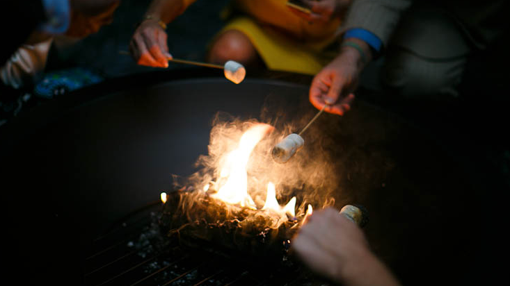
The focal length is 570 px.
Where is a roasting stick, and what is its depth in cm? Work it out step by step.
Location: (229, 67)
Edge pixels: (120, 51), (245, 73)
Apparent span = sqrt((245 - 120)^2 + (73 - 51)^2) = 127 px
Physical span ≈ 21.3 cm
Distance = focal length * physical span / apparent span = 570 * 21.3 / 127 = 95.6 cm
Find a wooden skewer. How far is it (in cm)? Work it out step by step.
Location: (184, 62)
Edge pixels: (120, 52), (224, 67)
Apparent span = sqrt((224 - 120)^2 + (67 - 52)^2) = 105 px
Physical span ≈ 18.4 cm
Distance = focal length * physical span / apparent span = 570 * 18.4 / 105 = 99.9 cm
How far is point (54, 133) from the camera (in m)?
0.889
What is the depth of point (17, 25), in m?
0.727
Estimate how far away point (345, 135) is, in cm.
99.8
